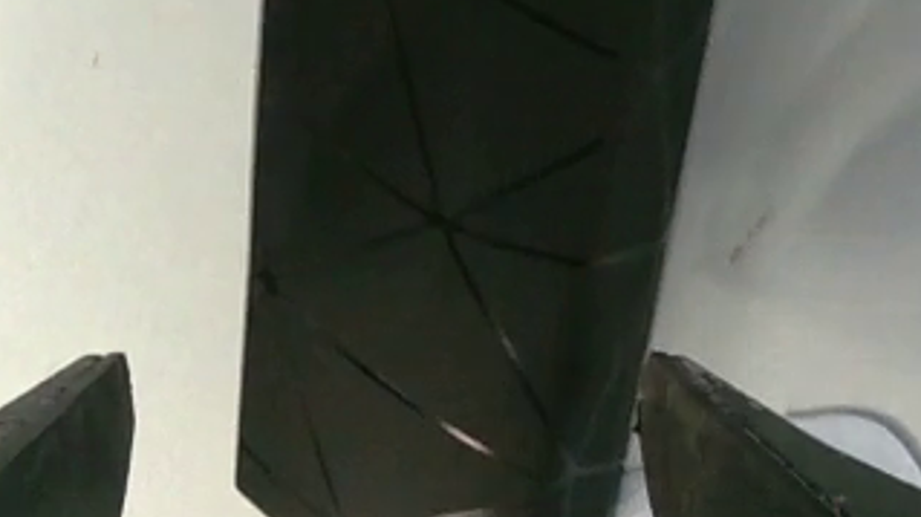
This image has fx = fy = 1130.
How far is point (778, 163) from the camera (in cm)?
16.0
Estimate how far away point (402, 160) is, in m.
0.148
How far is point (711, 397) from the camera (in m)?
0.122
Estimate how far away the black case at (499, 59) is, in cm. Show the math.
Real size ≈ 5.8 cm
Endpoints: (263, 14), (694, 97)
Size in the image = sqrt((694 - 263)^2 + (97 - 14)^2) = 439 px
Depth = focal length * real size / size in the image = 1130 * 5.8 / 439 = 14.9 cm
